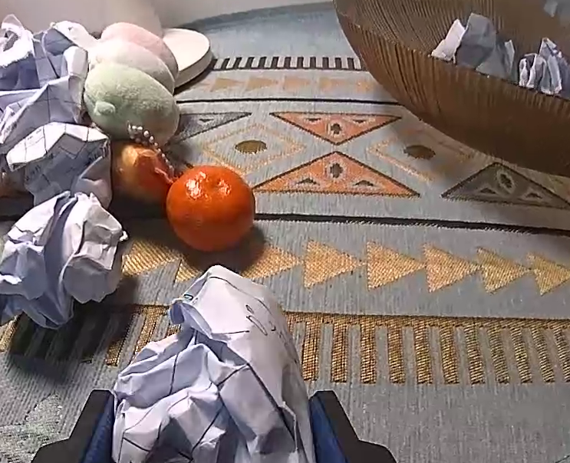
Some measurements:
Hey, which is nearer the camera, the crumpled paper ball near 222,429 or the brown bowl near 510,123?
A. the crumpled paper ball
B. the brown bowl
A

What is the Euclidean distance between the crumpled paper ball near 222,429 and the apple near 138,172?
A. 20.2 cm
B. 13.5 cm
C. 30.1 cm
B

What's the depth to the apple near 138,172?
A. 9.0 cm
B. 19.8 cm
B

